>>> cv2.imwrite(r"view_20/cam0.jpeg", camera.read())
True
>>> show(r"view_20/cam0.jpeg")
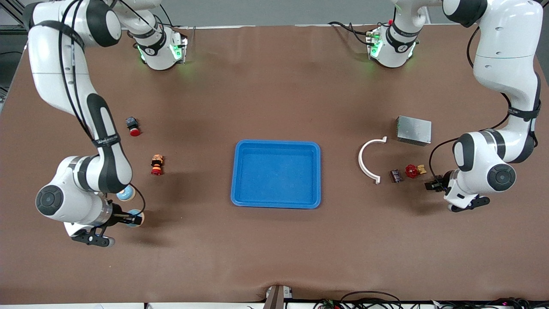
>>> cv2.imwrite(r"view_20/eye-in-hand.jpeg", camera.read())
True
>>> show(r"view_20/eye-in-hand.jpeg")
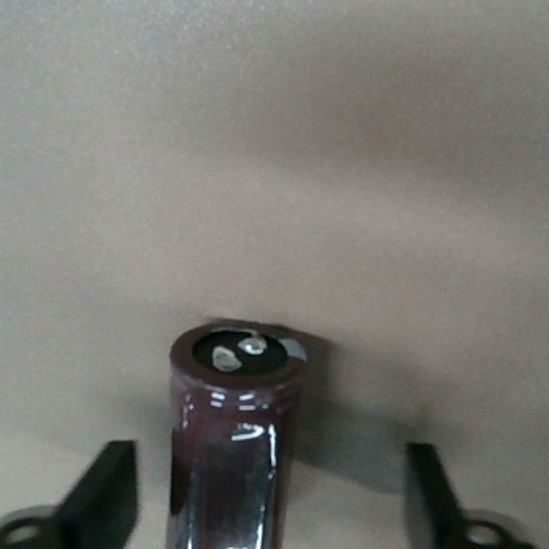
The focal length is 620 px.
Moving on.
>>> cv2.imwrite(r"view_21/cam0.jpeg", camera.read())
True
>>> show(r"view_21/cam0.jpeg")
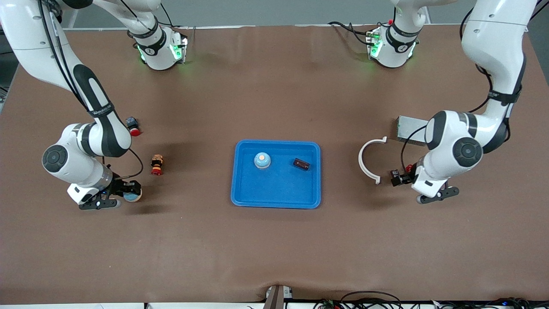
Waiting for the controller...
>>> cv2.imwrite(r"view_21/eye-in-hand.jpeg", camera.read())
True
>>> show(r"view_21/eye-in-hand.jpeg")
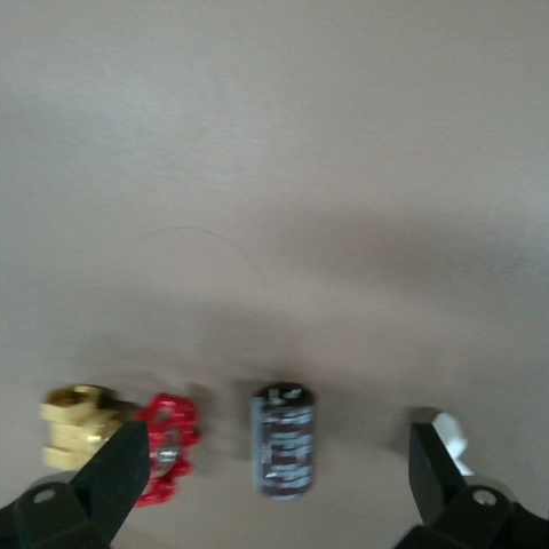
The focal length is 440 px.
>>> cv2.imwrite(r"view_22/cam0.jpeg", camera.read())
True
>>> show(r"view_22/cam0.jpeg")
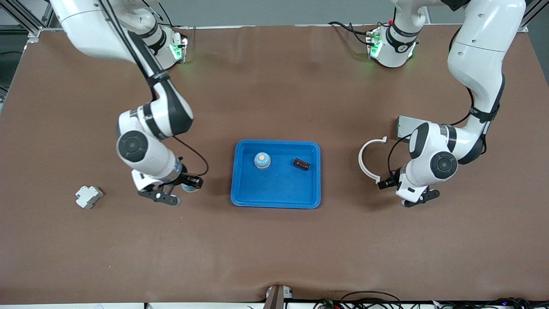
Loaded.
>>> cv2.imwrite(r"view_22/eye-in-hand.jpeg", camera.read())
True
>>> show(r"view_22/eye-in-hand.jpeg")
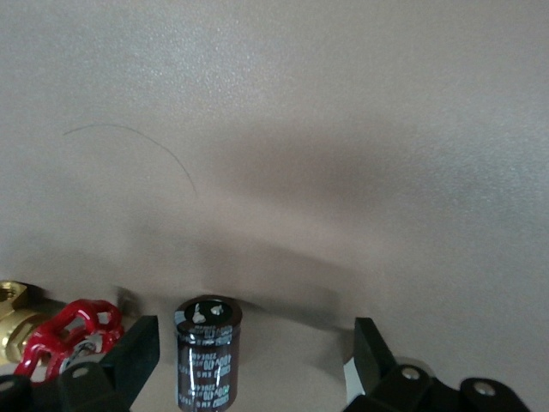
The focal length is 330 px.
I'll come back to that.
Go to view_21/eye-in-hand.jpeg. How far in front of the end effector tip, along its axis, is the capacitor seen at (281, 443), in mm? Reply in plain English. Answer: Projected onto the approach axis, the distance from the fingertips to the capacitor seen at (281, 443) comes to 35 millimeters.
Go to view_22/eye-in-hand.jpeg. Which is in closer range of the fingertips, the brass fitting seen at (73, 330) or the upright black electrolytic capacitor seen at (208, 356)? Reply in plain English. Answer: Of the brass fitting seen at (73, 330) and the upright black electrolytic capacitor seen at (208, 356), the fingers are closer to the upright black electrolytic capacitor.
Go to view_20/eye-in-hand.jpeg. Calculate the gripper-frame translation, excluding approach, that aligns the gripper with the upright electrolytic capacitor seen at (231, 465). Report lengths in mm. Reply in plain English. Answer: For a straight-on approach to the upright electrolytic capacitor seen at (231, 465), shift the end effector 6 millimeters to the left and 21 millimeters up.
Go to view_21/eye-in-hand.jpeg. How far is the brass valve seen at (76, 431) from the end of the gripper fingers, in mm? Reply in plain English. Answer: From the end effector fingertips to the brass valve seen at (76, 431) it is 110 millimeters.
